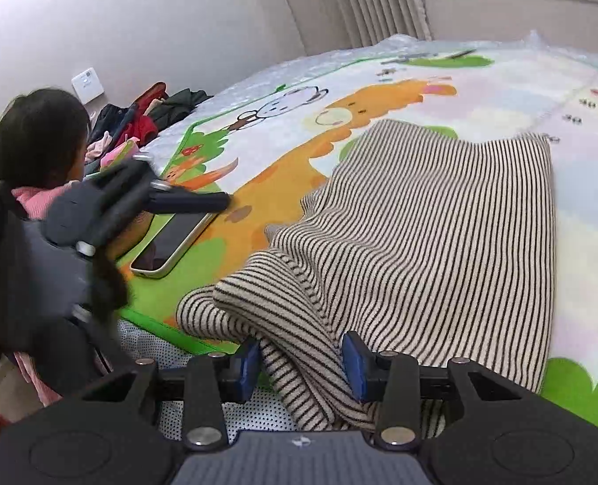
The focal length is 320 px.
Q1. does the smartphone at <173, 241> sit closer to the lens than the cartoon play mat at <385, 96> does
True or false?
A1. true

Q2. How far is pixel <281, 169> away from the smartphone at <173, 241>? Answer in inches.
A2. 6 inches

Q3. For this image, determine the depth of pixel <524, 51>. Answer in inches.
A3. 24 inches

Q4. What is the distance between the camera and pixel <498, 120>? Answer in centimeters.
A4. 36 centimeters

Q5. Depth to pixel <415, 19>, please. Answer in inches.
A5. 66 inches

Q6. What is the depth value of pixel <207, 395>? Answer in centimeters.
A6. 7 centimeters

